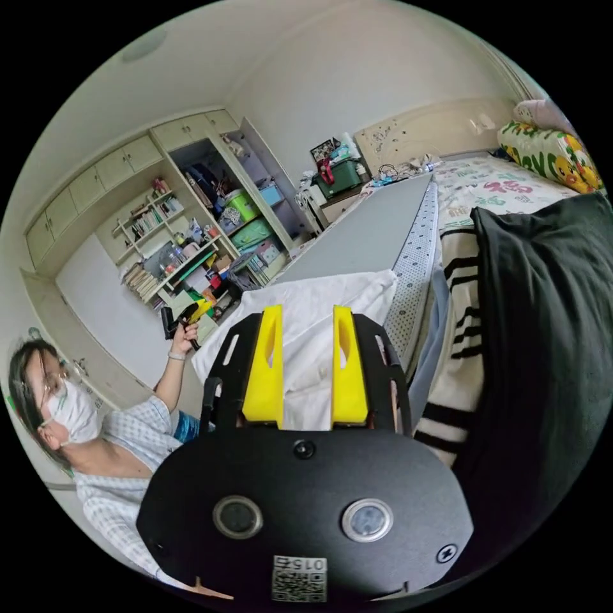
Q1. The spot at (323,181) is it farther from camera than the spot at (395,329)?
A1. Yes

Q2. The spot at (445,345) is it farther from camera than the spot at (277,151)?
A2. No

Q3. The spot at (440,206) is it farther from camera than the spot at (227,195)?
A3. No

